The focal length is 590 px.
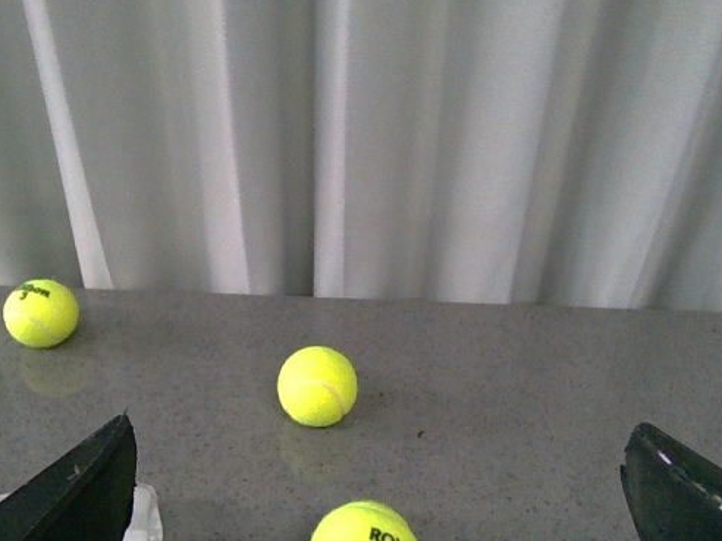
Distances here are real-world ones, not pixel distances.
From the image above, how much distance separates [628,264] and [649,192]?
0.09 meters

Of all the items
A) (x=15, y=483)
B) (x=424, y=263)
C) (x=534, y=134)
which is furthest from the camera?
(x=424, y=263)

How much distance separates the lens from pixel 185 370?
56.3 cm

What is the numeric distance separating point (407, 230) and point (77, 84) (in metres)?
0.39

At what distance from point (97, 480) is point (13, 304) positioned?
56.1 centimetres

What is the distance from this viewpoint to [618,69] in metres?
0.62

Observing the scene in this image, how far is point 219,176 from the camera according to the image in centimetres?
63.5

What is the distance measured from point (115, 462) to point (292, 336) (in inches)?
21.41

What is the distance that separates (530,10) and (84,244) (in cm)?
53.0

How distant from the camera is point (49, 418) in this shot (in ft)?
1.60

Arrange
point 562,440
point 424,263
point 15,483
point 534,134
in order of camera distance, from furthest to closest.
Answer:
point 424,263 → point 534,134 → point 562,440 → point 15,483

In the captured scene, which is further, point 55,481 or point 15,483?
point 15,483

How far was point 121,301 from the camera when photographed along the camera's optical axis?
2.230 ft

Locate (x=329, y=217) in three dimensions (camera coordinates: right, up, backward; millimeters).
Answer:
(-36, 59, -660)

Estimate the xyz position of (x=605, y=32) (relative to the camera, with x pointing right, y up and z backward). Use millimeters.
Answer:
(241, 235, -607)

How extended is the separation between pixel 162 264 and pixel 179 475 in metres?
0.34

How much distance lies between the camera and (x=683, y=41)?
0.58 meters

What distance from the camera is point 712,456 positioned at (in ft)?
1.63

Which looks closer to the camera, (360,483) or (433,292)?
(360,483)

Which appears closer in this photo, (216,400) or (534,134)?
(216,400)

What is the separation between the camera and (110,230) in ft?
2.16

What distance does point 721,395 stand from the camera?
57.5 cm

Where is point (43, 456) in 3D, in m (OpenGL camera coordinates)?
(-0.258, -0.151, -0.448)
